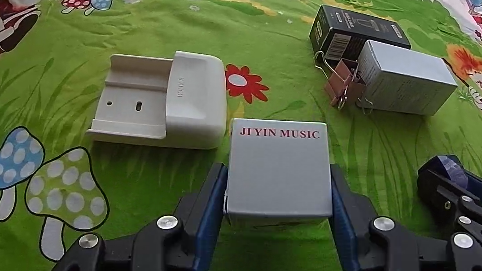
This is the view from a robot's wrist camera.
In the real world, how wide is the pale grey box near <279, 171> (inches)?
1.5 in
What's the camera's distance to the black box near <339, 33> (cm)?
21.0 cm
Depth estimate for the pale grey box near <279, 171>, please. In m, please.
0.100 m
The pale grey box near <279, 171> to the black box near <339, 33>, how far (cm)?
14.4 cm
